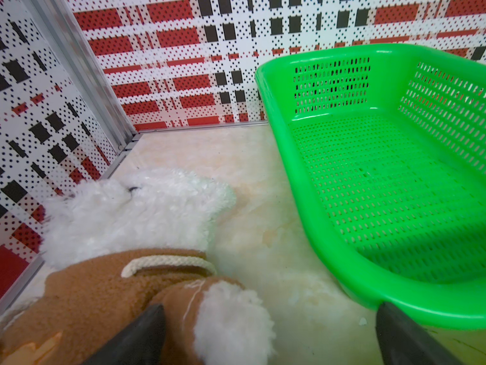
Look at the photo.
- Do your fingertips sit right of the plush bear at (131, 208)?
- Yes
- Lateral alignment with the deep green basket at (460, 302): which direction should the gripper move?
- Right
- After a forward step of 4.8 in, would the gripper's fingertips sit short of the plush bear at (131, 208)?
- No
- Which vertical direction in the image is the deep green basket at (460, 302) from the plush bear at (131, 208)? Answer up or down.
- Down
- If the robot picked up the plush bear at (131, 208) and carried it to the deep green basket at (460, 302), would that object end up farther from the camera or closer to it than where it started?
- Closer
